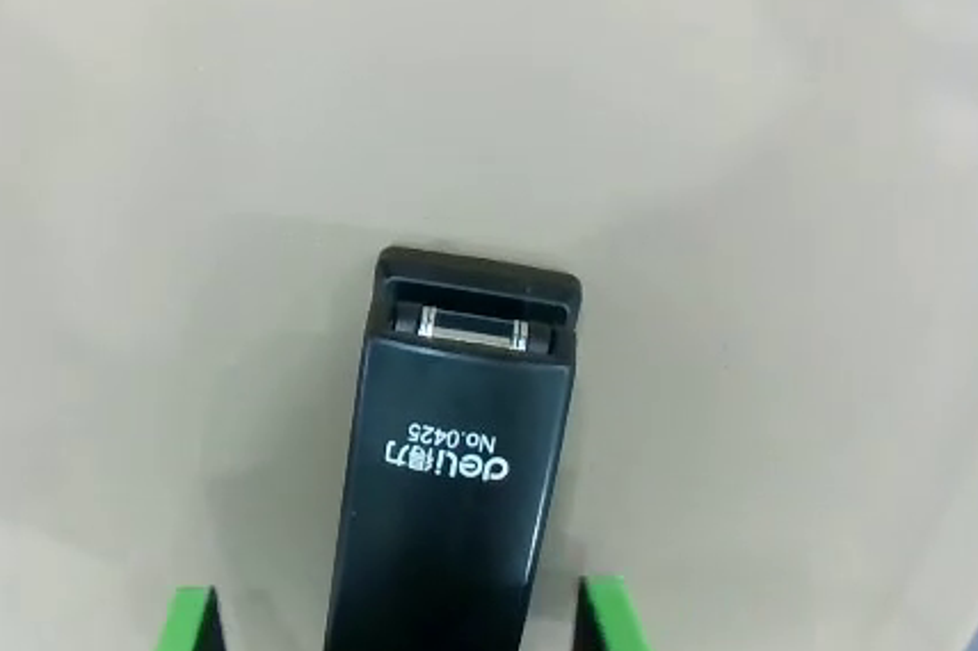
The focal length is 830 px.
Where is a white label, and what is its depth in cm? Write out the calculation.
Pixel: (435, 451)
Edge pixels: (390, 442), (507, 462)
Apparent size = sqrt((507 - 390)^2 + (462 - 442)^2) = 119 px
Physical size: about 1.5 cm
Distance = focal length * physical size / apparent size = 830 * 1.5 / 119 = 10.5 cm
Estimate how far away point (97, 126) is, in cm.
12.9
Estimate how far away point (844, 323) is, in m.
0.126
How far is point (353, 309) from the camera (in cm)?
13.9
